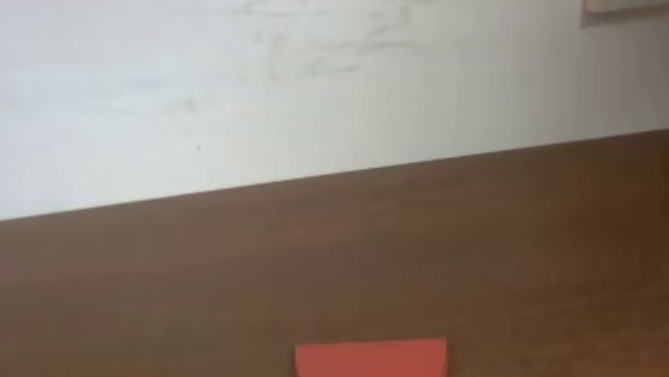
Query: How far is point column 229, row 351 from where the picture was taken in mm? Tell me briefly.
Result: Estimated at 378 millimeters.
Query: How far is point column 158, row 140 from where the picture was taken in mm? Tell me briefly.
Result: Estimated at 602 millimeters.
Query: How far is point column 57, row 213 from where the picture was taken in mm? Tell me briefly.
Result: Estimated at 619 millimeters.
